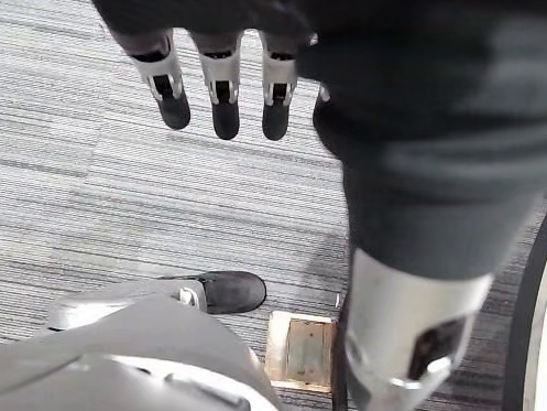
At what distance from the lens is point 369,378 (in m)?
0.083

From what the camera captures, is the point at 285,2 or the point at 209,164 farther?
the point at 209,164

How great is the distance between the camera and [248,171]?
58.7 centimetres

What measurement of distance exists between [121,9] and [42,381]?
10.3 cm

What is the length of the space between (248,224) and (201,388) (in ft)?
1.484

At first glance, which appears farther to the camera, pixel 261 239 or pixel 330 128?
pixel 261 239

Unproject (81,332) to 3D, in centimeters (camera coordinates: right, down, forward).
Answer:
(-9.3, 6.2, 15.7)

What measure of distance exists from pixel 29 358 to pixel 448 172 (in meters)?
0.135

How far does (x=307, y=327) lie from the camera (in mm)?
533

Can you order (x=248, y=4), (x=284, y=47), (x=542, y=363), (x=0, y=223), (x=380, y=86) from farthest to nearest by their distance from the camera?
(x=0, y=223)
(x=542, y=363)
(x=284, y=47)
(x=248, y=4)
(x=380, y=86)

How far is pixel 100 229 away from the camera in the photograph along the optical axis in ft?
1.764

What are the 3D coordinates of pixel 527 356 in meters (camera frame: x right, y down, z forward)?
(0.163, 0.097, 0.217)

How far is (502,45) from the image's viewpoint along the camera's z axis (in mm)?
45

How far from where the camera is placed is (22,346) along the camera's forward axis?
125 mm

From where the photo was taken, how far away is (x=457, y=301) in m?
0.066

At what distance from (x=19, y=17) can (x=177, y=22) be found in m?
0.757

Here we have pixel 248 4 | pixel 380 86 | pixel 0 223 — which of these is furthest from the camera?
pixel 0 223

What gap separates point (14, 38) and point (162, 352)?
73.2cm

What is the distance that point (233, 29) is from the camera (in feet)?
0.289

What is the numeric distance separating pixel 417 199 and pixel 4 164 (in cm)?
69.0

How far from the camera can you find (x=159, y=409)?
9.6 centimetres

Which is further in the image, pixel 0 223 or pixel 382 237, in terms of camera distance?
pixel 0 223

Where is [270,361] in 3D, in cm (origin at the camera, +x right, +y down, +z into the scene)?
(-0.6, 24.4, 51.3)
